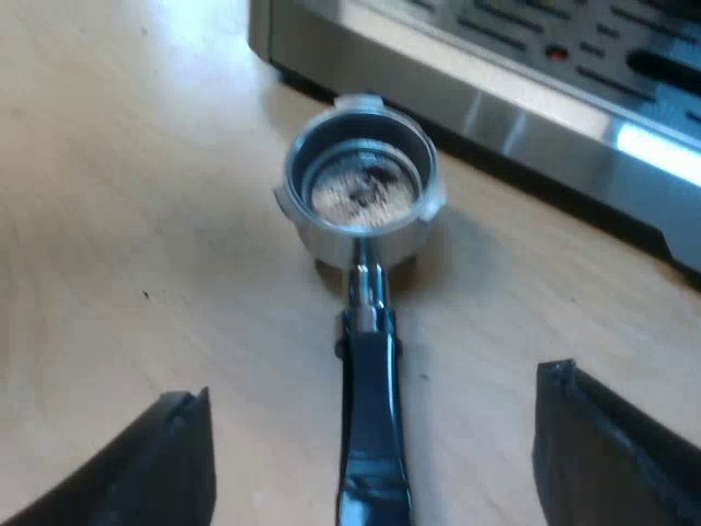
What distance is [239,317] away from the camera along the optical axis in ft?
0.963

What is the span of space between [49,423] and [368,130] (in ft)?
0.567

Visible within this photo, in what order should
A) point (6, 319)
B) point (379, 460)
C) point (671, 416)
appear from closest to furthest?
point (379, 460) < point (671, 416) < point (6, 319)

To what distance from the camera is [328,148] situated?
0.273 m

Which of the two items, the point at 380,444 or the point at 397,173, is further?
the point at 397,173

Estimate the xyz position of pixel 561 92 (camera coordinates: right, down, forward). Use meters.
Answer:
(0.085, -0.078, 0.286)

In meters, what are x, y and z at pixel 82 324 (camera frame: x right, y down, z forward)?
(-0.121, 0.022, 0.293)

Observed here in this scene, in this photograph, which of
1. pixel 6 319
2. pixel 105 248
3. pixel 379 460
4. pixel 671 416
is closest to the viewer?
pixel 379 460

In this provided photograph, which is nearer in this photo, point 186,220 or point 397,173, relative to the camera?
point 397,173

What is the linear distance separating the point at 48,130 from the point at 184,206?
0.098 m

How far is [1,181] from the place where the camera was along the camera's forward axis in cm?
34.4

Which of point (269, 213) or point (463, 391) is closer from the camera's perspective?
point (463, 391)

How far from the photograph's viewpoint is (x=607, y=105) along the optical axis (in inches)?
11.00

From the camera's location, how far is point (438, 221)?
1.051ft

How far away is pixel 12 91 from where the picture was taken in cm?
38.3

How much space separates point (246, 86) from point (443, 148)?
0.391 ft

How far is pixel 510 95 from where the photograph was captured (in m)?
0.292

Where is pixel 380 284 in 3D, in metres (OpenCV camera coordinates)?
(0.008, 0.004, 0.259)

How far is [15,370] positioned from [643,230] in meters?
0.272

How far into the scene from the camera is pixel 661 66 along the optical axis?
11.74 inches

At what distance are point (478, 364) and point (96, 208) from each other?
0.198m

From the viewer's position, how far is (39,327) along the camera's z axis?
293 millimetres

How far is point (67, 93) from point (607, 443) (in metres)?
0.374
